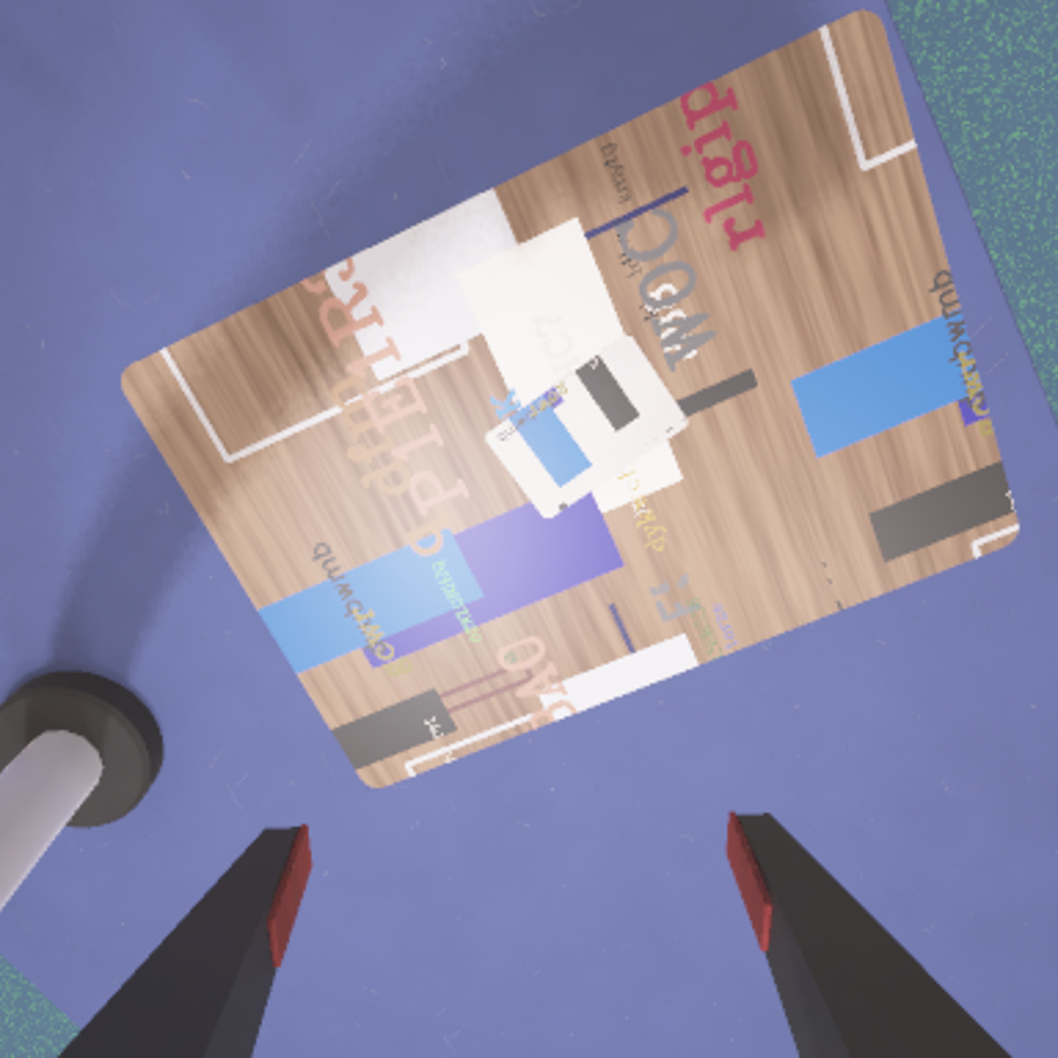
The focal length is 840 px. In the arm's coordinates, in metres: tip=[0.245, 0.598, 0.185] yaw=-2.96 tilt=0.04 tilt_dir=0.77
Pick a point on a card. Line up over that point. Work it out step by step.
Card: at (588, 428)
Where the gripper would land: (528, 455)
Offset right in the picture ≈ 0.029 m
Offset up in the picture ≈ 0.013 m
Picture right, in the arm's axes = (cos(yaw), sin(yaw)) = (cos(-2.96), sin(-2.96)) = (-0.984, -0.181)
Picture up, in the arm's axes = (-sin(yaw), cos(yaw)) = (0.181, -0.984)
Move = offset right * picture right + offset up * picture up = 0.029 * (-0.984, -0.181) + 0.013 * (0.181, -0.984) = (-0.026, -0.018) m
Goal = tip + move = (0.245, 0.598) + (-0.026, -0.018) = (0.219, 0.580) m
Length of the move = sqrt((-0.026)^2 + (-0.018)^2) = 0.032 m
Lined up to begin with (within 0.02 m)? 0.032 >= 0.02, so no
